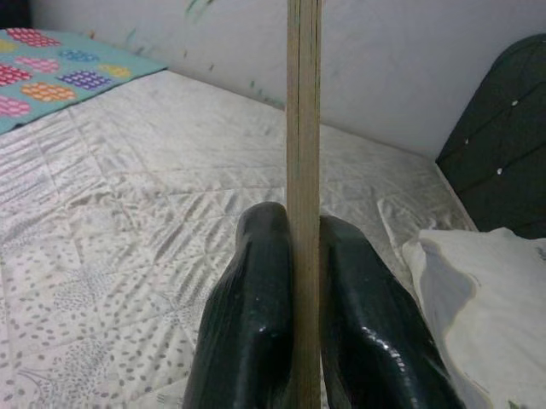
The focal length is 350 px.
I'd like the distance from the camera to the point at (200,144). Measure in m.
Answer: 1.002 metres
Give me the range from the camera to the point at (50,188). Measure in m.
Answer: 0.674 metres
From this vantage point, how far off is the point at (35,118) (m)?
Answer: 0.870 metres
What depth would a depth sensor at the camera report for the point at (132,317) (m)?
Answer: 0.498 metres
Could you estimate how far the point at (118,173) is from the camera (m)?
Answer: 0.776 metres
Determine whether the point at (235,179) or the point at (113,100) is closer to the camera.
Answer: the point at (235,179)
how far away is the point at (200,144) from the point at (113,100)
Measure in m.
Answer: 0.337 metres
